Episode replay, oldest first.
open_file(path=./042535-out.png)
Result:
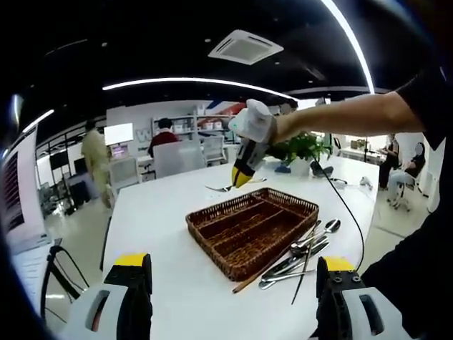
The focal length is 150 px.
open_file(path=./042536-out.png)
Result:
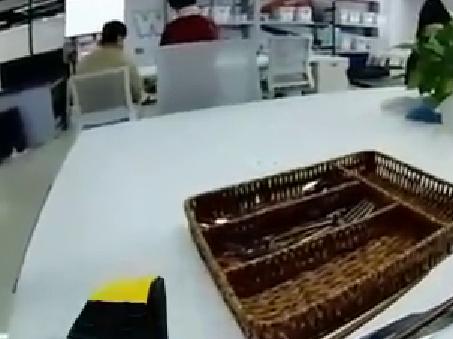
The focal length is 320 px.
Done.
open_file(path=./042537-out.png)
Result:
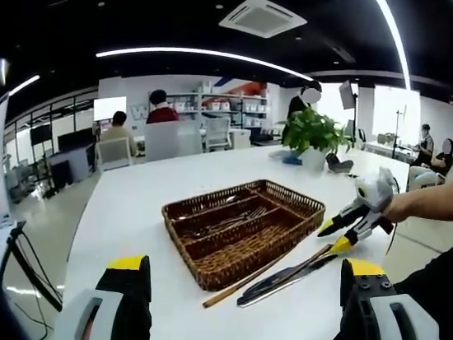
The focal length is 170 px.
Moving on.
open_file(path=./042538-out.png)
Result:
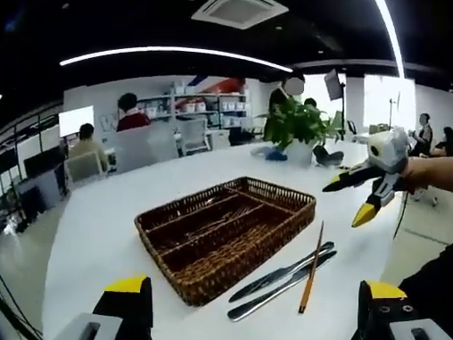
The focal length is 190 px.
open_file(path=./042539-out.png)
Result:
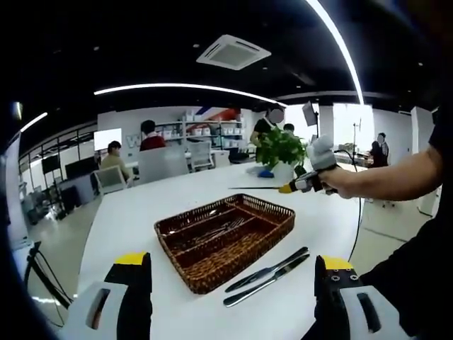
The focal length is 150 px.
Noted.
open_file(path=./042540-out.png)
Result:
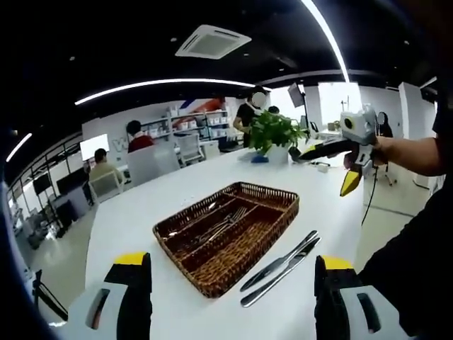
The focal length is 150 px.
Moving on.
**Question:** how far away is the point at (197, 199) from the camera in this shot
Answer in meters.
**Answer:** 0.593

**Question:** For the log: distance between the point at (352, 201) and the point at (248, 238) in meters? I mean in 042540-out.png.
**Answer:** 0.374

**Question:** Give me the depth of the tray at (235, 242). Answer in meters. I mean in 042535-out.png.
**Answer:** 0.331

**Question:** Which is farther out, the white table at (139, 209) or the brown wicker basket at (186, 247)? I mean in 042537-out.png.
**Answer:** white table

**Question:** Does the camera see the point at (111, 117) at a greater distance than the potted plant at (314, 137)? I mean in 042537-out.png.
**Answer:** Yes.

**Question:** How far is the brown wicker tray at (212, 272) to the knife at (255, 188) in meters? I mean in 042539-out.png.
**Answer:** 0.600

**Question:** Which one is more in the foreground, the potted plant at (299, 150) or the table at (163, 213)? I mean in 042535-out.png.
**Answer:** table

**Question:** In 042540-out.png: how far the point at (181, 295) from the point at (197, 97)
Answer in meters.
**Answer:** 5.957

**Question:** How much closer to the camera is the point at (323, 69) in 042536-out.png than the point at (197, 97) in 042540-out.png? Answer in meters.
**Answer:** 2.021

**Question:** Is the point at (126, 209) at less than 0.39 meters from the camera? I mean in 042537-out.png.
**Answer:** No.

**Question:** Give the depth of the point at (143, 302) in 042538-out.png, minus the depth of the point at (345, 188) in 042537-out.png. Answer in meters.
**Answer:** -0.523

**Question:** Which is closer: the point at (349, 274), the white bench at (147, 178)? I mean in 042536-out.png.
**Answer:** point at (349, 274)

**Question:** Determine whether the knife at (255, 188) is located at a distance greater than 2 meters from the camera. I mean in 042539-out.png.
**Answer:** No.

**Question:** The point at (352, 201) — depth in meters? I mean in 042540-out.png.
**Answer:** 0.384

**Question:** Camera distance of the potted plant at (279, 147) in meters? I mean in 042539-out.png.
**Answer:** 0.812

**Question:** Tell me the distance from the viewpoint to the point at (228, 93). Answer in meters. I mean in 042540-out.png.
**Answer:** 5.362

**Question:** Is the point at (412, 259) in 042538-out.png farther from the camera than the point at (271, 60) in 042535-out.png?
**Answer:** No.

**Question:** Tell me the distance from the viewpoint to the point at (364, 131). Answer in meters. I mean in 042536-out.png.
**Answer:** 0.787

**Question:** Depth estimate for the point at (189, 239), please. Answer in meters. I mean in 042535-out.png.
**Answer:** 0.394

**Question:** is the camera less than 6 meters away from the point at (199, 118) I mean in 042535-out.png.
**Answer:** Yes.

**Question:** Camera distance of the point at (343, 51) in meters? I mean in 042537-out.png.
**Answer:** 2.346

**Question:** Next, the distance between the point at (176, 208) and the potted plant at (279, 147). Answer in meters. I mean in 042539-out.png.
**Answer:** 0.630

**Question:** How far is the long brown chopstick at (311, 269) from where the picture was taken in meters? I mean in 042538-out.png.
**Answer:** 0.252

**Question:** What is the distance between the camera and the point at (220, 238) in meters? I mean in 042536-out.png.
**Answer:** 0.398

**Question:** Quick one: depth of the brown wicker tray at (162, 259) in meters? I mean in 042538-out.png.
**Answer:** 0.265

